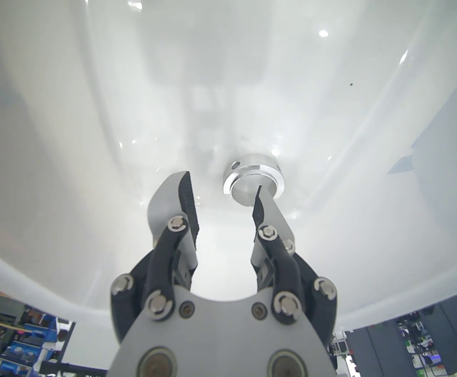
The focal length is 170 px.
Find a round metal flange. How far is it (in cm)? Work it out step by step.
Location: (252, 170)
Edges: (223, 189), (280, 170)
Size in pixels = sqrt((280 - 223)**2 + (189 - 170)**2) = 60 px
True size ~ 4.6 cm
Distance = focal length * true size / size in pixels = 170 * 4.6 / 60 = 13.0 cm
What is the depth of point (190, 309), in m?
0.061
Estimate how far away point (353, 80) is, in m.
0.094
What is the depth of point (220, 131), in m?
0.118
